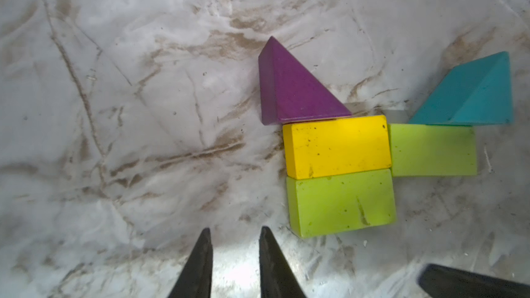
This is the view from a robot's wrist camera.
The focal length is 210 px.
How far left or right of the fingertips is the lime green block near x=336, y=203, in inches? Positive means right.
2.2
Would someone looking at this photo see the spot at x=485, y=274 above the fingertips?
no
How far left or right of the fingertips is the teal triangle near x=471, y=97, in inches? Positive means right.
5.3
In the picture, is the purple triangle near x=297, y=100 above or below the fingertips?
above
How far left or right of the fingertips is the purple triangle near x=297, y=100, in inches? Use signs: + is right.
1.2
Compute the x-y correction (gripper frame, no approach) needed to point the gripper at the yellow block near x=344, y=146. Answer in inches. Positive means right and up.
[2.5, 0.8]
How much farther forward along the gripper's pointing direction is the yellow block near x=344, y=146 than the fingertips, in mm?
39
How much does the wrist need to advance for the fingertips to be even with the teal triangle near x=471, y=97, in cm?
4.8
